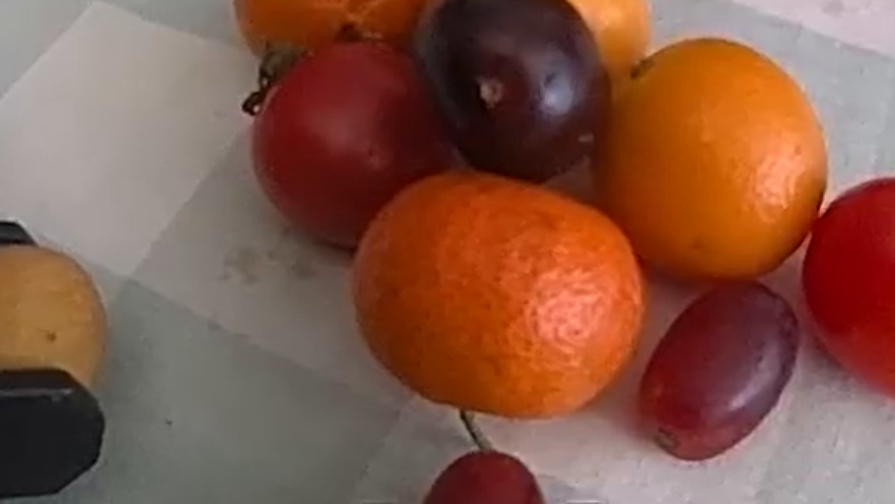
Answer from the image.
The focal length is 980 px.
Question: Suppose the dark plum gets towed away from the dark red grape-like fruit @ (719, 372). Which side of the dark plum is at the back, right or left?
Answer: right

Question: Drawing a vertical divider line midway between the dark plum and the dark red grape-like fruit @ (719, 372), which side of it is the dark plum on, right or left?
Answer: left

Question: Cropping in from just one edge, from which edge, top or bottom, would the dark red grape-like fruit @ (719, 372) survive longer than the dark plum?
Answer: top

